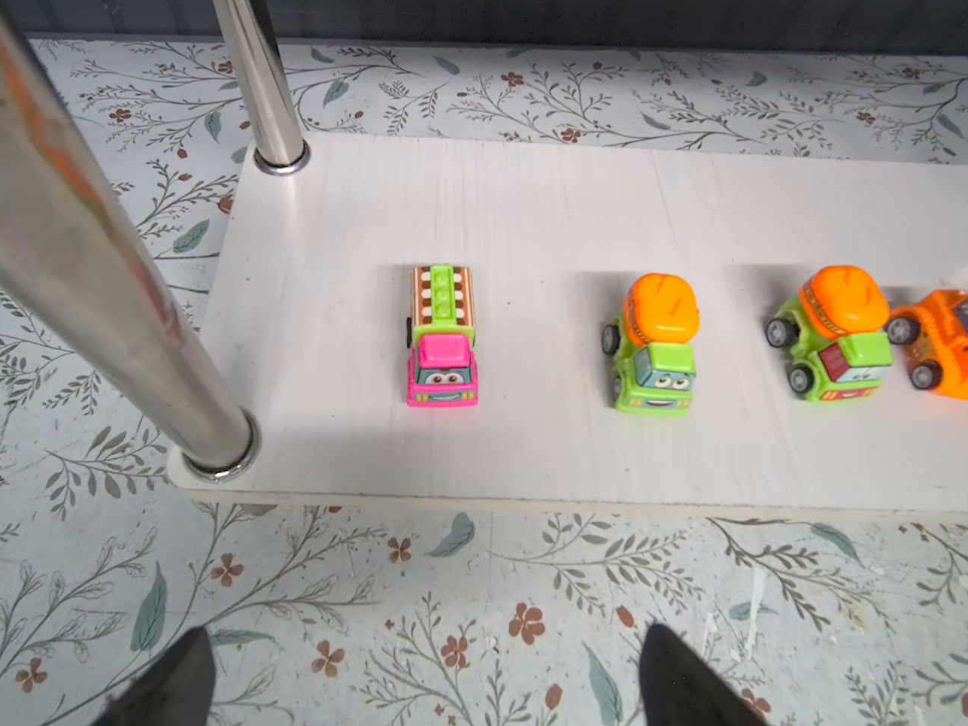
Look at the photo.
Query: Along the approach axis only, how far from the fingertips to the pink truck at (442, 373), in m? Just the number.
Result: 0.116
